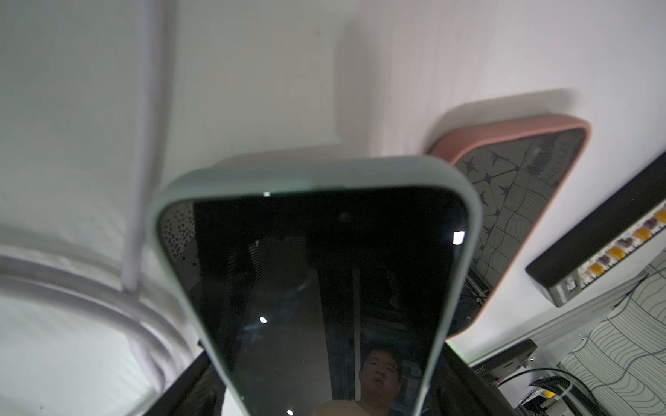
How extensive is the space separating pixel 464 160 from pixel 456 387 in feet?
0.22

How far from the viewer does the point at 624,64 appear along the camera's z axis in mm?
95

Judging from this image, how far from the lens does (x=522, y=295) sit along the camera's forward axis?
0.707 ft

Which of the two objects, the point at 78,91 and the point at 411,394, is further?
the point at 411,394

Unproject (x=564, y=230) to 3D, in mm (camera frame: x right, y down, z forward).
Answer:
(154, 14, 170)

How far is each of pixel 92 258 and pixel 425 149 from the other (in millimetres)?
102

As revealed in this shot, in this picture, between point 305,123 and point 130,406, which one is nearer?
point 305,123

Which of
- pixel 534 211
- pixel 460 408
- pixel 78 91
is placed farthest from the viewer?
pixel 534 211

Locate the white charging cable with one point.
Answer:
[147, 144]

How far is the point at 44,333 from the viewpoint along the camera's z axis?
69mm

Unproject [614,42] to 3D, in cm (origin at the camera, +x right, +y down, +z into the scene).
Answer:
(9.6, -5.3, 8.7)

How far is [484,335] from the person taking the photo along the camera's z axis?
0.24 m

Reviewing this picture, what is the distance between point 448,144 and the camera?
0.278 feet

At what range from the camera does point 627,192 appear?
160 millimetres

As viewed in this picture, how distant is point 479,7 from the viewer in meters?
0.06

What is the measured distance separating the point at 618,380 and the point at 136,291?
0.68 m

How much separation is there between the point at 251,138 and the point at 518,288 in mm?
230

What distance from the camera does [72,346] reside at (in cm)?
7.6
